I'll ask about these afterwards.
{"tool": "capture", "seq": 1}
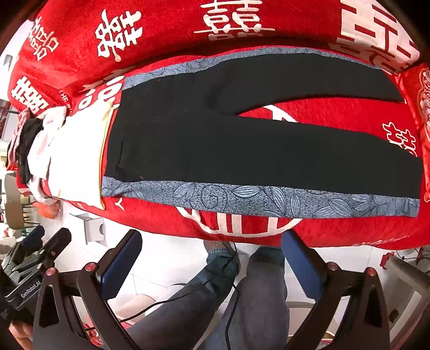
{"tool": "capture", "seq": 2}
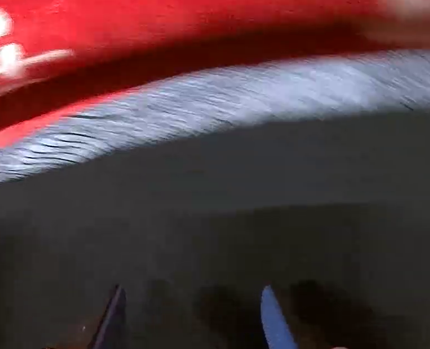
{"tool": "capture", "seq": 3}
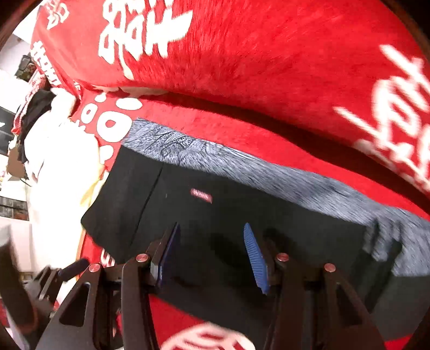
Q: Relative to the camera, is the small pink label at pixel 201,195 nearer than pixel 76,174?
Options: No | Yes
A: Yes
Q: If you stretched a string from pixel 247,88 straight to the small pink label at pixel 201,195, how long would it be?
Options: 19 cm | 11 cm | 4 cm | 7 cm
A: 11 cm
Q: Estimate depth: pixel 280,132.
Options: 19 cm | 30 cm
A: 19 cm
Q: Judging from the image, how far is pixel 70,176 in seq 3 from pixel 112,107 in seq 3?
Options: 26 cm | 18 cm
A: 18 cm
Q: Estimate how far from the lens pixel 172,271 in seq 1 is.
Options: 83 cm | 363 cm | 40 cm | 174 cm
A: 83 cm
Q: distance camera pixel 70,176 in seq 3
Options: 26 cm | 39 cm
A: 26 cm
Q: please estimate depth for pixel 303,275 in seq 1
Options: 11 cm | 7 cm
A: 7 cm
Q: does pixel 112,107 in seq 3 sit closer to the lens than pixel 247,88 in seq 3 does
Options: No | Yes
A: No
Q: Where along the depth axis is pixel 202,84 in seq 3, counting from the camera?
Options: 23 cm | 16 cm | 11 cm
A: 16 cm
